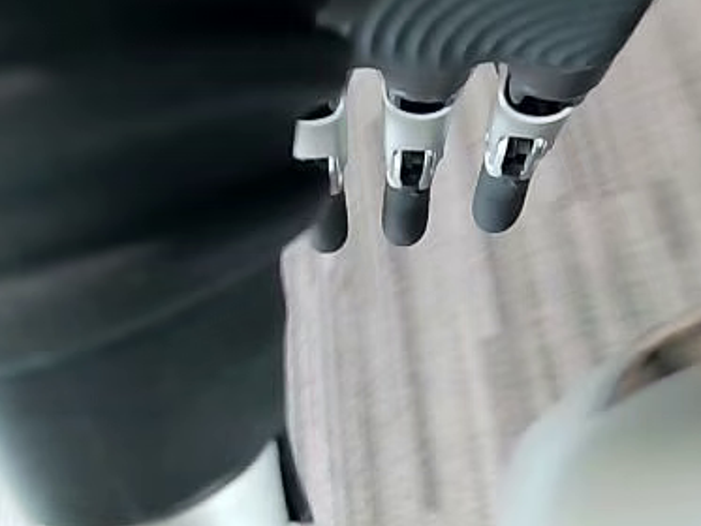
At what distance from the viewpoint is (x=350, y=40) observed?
0.235 feet

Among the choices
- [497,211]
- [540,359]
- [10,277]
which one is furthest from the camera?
[540,359]

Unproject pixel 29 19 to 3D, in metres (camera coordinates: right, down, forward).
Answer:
(-0.024, -0.018, 0.043)

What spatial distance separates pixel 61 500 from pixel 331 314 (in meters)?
0.674

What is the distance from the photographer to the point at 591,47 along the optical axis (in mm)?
86

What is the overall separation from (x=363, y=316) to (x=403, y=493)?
21.1cm

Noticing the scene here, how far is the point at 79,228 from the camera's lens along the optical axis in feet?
0.169

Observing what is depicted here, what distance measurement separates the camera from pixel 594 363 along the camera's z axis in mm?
541

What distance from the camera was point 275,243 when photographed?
6.3 centimetres

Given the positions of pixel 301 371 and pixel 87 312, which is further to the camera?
pixel 301 371

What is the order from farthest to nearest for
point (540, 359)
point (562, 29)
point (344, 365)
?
point (344, 365) → point (540, 359) → point (562, 29)

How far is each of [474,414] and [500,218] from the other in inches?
17.86

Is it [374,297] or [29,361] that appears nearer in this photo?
[29,361]

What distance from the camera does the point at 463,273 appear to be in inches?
25.38

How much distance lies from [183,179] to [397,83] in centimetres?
7.3

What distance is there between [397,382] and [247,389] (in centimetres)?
60.6

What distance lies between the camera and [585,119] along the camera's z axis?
0.615m

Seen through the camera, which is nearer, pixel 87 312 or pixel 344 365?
pixel 87 312

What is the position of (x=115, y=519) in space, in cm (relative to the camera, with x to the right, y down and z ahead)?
(-2.5, 2.8, 6.1)

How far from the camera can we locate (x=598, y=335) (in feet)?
1.789

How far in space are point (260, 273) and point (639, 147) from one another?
1.993 ft

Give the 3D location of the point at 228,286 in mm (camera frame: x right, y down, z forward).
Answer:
(-13, 3, 60)

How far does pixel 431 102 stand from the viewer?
140 millimetres
